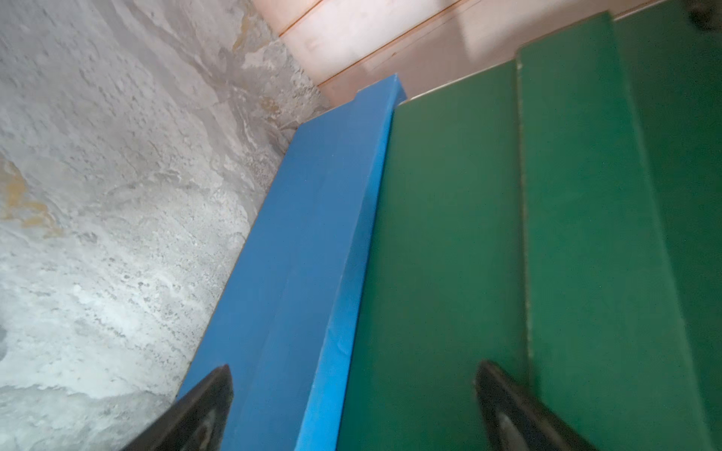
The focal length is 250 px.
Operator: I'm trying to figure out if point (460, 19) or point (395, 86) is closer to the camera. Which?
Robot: point (395, 86)
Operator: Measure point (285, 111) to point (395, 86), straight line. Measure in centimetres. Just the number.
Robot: 11.9
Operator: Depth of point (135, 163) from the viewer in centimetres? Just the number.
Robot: 16.0
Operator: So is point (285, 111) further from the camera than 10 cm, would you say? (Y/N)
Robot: Y
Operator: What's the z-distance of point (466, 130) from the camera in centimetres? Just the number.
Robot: 14.4
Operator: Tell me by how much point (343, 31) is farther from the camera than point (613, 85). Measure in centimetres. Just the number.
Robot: 15.4
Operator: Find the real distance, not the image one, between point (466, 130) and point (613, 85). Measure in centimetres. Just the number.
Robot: 5.9
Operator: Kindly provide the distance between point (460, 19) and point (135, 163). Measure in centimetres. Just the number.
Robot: 28.6
